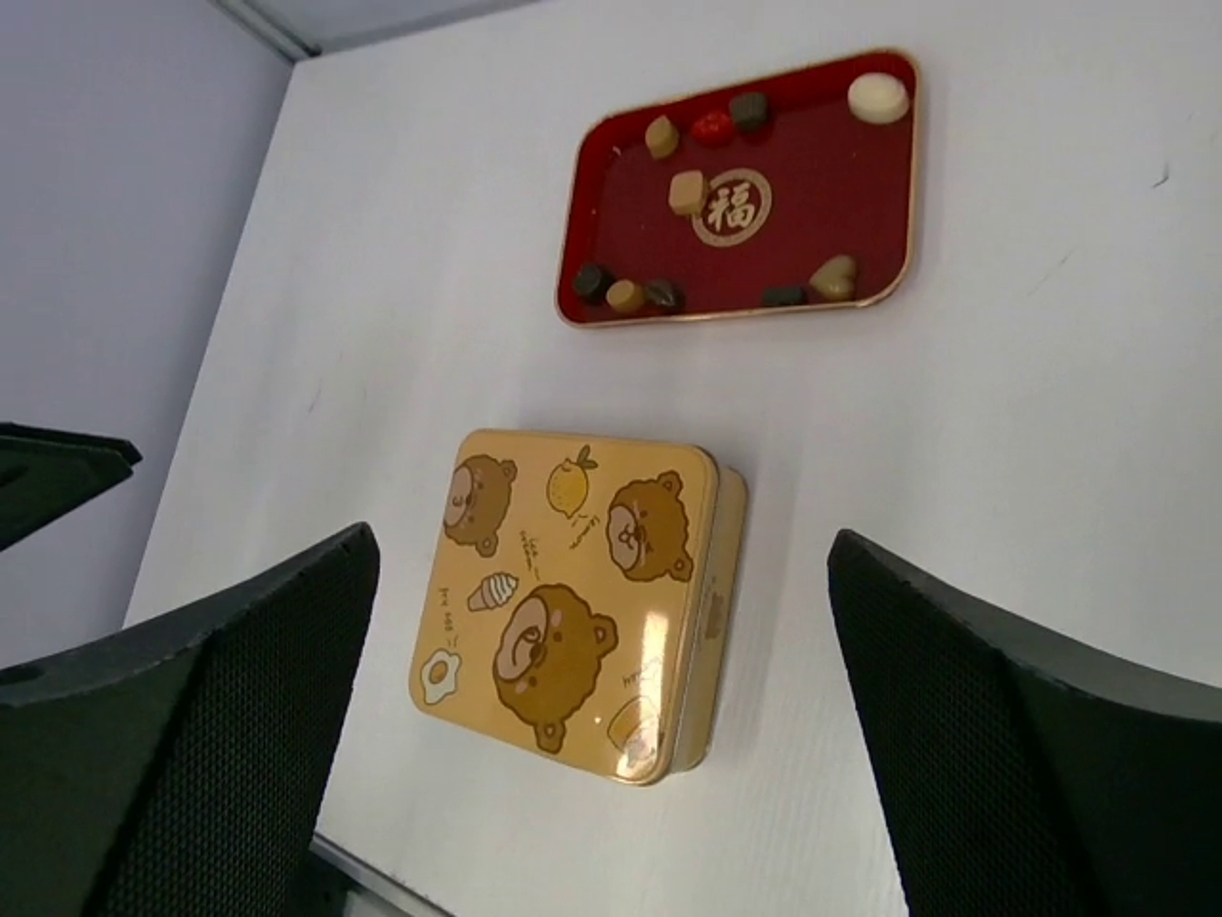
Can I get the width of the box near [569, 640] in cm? 18.6 cm
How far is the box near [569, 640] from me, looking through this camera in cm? 41.3 cm
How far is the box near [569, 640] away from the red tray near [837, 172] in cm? 32.5 cm
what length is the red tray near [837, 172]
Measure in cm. 23.3 cm
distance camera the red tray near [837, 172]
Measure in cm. 46.0 cm
